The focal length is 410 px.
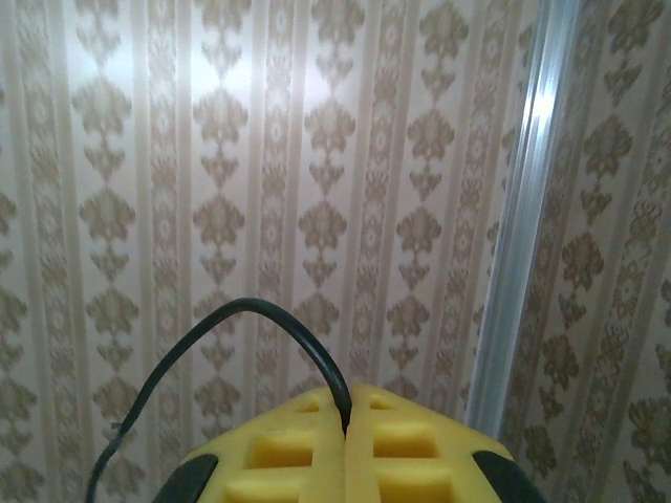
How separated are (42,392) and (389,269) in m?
0.523

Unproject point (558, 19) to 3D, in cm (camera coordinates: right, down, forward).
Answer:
(28.2, -29.7, 51.8)

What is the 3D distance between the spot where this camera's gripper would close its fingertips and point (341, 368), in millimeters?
558

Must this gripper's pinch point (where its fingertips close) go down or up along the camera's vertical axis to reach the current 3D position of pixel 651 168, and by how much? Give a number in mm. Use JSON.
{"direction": "up", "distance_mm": 119}

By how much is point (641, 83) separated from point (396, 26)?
0.285m

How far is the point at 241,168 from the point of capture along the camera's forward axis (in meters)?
0.539

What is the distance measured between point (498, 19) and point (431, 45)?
98mm

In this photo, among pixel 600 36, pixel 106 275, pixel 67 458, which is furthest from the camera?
pixel 67 458

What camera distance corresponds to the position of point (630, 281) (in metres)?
0.428

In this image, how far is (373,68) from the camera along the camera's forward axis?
532 mm

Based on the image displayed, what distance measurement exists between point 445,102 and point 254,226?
31.1 centimetres

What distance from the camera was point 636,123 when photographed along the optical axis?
1.396 feet

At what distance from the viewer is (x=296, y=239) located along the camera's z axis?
573 millimetres

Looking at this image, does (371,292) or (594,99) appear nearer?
(594,99)

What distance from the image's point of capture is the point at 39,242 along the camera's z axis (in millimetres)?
522

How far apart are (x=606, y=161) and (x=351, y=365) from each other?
1.424 ft

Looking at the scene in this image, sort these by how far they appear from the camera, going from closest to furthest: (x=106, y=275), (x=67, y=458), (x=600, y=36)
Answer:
(x=600, y=36) → (x=106, y=275) → (x=67, y=458)

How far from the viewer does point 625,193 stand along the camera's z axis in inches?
17.20

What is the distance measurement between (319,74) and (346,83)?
37mm

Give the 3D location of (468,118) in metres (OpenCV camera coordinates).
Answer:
(0.180, -0.184, 0.566)

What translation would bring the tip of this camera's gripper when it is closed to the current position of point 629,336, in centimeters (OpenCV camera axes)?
(30.6, 5.5, 33.3)

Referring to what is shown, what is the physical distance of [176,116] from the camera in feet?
1.678

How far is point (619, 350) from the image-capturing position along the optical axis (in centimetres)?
43.7

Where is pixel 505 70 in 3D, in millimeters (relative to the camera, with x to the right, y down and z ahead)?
(230, -248, 557)

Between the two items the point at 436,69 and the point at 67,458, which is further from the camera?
the point at 67,458

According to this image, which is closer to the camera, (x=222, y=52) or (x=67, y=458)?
(x=222, y=52)

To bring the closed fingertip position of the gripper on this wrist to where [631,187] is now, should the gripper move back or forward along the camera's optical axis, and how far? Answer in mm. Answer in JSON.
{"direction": "forward", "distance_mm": 337}
